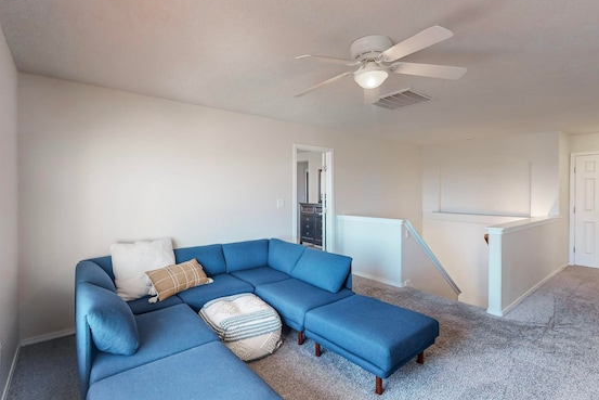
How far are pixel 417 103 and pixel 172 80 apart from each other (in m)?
2.69

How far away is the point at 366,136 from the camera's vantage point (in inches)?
216

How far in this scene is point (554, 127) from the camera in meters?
4.79

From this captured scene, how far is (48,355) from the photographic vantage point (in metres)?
2.47

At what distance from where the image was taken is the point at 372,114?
4064 millimetres

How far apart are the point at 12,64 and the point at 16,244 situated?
1.47m

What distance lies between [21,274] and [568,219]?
7.93 metres

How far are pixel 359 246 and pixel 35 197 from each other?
401 cm

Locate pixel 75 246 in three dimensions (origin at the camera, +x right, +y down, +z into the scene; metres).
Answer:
(-2.17, 0.45, 2.83)

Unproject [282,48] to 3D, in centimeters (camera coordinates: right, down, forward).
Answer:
(-13, -112, 218)

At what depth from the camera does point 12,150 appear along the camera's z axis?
232 centimetres

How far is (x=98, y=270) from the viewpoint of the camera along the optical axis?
2.46 meters

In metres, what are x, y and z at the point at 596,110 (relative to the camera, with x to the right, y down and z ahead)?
(3.72, -1.13, 3.80)

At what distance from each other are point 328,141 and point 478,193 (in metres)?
3.40

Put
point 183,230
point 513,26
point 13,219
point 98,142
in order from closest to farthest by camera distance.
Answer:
point 513,26
point 13,219
point 98,142
point 183,230

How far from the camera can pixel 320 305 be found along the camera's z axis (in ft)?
8.46

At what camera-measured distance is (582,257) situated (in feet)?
17.9

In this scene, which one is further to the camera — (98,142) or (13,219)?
(98,142)

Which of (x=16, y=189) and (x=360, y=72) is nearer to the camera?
(x=360, y=72)

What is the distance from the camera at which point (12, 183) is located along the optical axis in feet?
7.59

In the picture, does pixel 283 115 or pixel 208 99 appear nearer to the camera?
pixel 208 99

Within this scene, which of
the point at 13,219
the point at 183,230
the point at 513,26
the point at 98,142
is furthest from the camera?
the point at 183,230

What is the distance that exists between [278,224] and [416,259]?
2.08m
